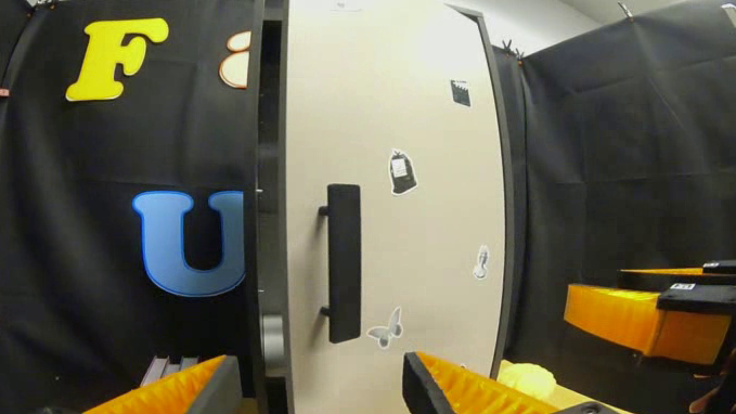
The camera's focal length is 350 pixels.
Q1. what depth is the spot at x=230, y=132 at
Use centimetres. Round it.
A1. Approximately 82cm.

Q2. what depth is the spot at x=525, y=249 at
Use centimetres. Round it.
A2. Approximately 121cm.

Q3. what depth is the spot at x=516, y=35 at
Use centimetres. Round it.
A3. Approximately 123cm.

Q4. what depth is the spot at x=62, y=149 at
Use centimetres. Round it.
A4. Approximately 63cm.

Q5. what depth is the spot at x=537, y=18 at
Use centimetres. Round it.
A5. Approximately 130cm.

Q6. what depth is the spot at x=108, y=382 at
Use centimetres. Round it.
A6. Approximately 65cm.

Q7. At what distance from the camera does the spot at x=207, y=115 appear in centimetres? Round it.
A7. Approximately 80cm.

